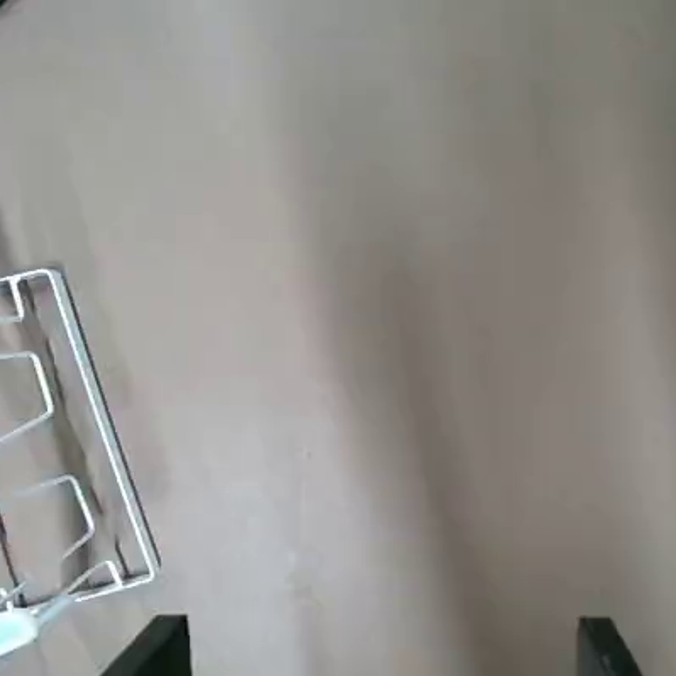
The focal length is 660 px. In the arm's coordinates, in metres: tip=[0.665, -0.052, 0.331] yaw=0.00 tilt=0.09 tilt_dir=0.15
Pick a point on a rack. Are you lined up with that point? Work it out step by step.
Rack: at (4, 473)
Spot straight below the gripper: (379, 433)
Error right in the image ≈ -0.266 m
Error up in the image ≈ -0.024 m
Image right, in the arm's axes = (cos(yaw), sin(yaw)) = (cos(0.00), sin(0.00)) = (1.000, 0.000)
Image up, in the arm's axes = (-sin(yaw), cos(yaw)) = (0.000, 1.000)
Move = error right * image right + error up * image up = -0.266 * (1.000, 0.000) + (-0.024) * (0.000, 1.000) = (-0.266, -0.024) m
New position = tip + move = (0.665, -0.052) + (-0.266, -0.024) = (0.399, -0.076) m
Length of the move = sqrt((-0.266)^2 + (-0.024)^2) = 0.267 m
Lined up (within 0.02 m)? 0.267 >= 0.02, so no
